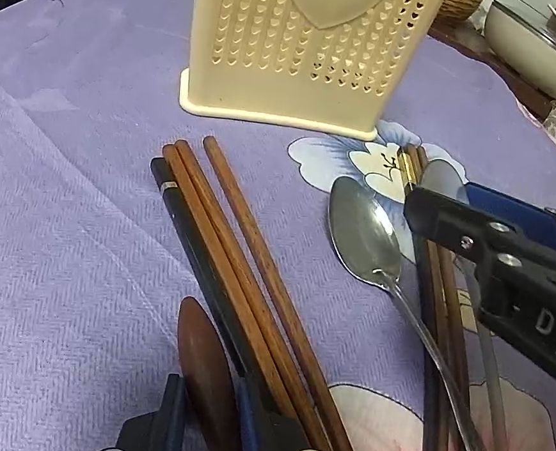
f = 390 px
Q1. Looking at this photo, is the wooden spoon at (207, 366) or pixel (226, 253) farther from where the picture was taken?
A) the wooden spoon at (207, 366) B) pixel (226, 253)
A1. B) pixel (226, 253)

Q2. Give the 3D distance separating pixel (2, 250) and the wooden spoon at (207, 366).
A) 426 mm B) 99 mm C) 206 mm D) 48 mm
A2. B) 99 mm

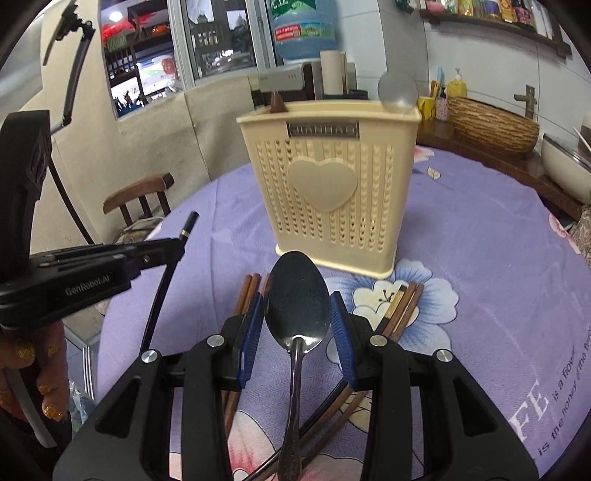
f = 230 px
Q3. Looking at this photo, is the holder at (332, 192) or the metal spoon at (297, 292) farther from where the picture was taken?
A) the holder B) the metal spoon
A3. A) the holder

Q4. Give the 3D distance separating the holder at (332, 192) and the spoon bowl at (397, 93).
A) 22 mm B) 10 mm C) 106 mm D) 48 mm
A4. C) 106 mm

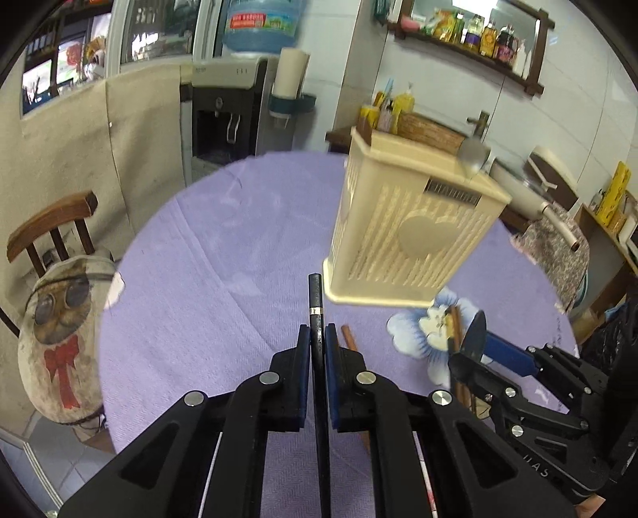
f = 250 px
Q5. Looking at this photo, is the black chopstick at (315, 295) or the round table at (199, 259) farther from where the picture was taken?
A) the round table B) the black chopstick
A5. A) the round table

Q6. Give the 3D distance separating pixel (418, 291) and the cream utensil holder at (411, 239).
A) 199 mm B) 127 mm C) 81 mm
A6. C) 81 mm

